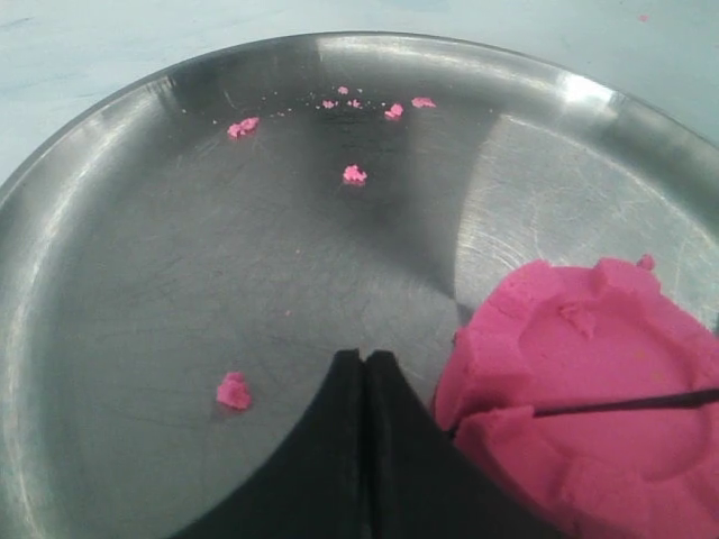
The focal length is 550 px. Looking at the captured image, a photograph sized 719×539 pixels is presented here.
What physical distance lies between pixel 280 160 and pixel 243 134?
1.8 centimetres

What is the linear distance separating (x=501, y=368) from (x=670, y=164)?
0.474 ft

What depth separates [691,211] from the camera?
20.4 cm

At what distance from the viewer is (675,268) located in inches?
7.32

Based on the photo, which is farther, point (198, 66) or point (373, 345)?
point (198, 66)

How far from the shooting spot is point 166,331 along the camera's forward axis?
147mm

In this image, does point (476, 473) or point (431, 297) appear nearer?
point (476, 473)

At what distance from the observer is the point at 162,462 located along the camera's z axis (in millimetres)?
127

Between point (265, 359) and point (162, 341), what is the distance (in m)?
0.027

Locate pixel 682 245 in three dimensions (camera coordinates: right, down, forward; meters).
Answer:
(0.113, 0.000, 0.194)

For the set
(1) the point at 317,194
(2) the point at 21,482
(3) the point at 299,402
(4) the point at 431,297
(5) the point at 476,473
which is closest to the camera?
(5) the point at 476,473

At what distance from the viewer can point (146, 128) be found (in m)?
0.185

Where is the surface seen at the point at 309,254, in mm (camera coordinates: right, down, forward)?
(-15, 3, 172)

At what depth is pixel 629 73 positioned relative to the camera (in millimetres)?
279

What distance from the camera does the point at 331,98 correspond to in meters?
0.225

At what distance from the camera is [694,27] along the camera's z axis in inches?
12.82

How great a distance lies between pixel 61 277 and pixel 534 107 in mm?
186

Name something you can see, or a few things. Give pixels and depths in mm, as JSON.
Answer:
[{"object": "cake", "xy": [595, 383], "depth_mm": 120}]
